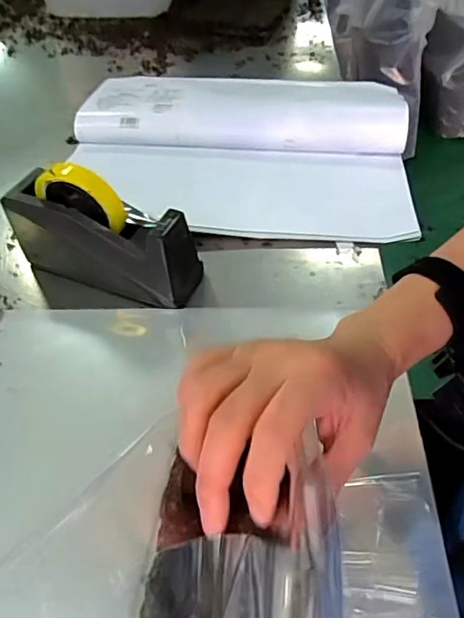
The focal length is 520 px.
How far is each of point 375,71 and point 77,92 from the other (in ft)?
2.822

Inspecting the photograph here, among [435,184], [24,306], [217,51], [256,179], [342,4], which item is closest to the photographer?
[24,306]

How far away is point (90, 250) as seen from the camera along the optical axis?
0.556 metres

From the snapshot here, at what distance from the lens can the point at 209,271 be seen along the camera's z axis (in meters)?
0.598

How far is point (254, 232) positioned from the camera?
2.037 feet

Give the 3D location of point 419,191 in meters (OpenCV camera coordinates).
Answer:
(0.596, -0.375, 1.579)

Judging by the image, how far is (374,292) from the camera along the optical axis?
0.566 m

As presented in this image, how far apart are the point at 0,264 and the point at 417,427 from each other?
49.9 centimetres

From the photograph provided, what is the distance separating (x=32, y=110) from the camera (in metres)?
1.053

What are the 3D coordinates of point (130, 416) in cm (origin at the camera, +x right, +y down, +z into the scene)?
(-9.7, 10.4, 51.7)

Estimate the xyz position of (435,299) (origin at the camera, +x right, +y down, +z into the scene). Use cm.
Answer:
(13.0, -0.6, 32.0)

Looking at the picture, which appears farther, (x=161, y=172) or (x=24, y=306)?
(x=161, y=172)

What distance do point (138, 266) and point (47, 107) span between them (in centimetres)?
68.4

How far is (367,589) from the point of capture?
38.1cm

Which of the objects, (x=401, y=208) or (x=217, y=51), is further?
(x=217, y=51)

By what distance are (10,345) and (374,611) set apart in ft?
1.319

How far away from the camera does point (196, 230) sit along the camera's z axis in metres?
0.625

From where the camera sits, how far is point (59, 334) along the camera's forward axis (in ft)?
1.751

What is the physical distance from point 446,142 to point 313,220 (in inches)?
52.31

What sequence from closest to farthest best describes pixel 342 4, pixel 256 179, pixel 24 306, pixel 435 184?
pixel 24 306 < pixel 256 179 < pixel 342 4 < pixel 435 184

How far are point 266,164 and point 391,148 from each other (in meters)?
0.177

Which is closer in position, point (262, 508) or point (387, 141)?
point (262, 508)

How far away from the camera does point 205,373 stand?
259mm
